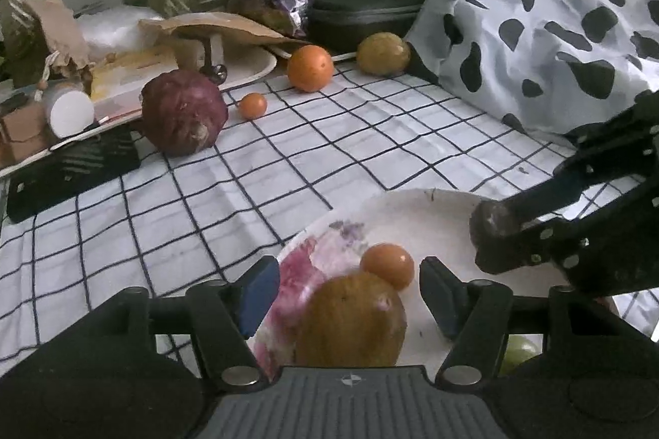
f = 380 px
So the gripper opens to 30 mm. Is the small orange @ (309, 69) narrow enough for it?
1: No
2: Yes
Answer:
1
Relative to the large brown fruit @ (354, 319), is the small orange @ (309, 69) farther from or closer to the camera?
1: farther
2: closer
Answer:
1
From the camera's view, does the plate @ (427, 221) sit to the right or to the left of the small orange @ (309, 69)?
1: right
2: left
Answer:
1
To land on the large brown fruit @ (354, 319), should the small orange @ (309, 69) move up or down on screen?
1: down
2: up
Answer:
1
To move the large brown fruit @ (354, 319) onto the spot where the plate @ (427, 221) is, which way and how far in camera left/right, up/down and forward/back?
1: 48 mm to the left; 34 mm up; 81 mm forward
2: 48 mm to the left; 34 mm down; 81 mm forward
3: 48 mm to the right; 34 mm down; 81 mm forward
4: 48 mm to the right; 34 mm up; 81 mm forward
Answer:
4
